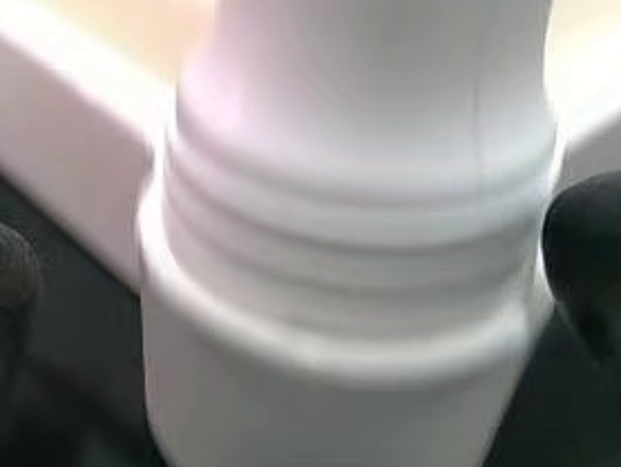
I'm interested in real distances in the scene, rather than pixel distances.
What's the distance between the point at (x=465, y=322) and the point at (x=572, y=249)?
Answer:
1.4 cm
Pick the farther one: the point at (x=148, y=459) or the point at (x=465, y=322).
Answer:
the point at (x=148, y=459)
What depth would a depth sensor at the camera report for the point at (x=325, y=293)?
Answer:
9.4 cm
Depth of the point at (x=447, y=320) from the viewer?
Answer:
9.8 cm
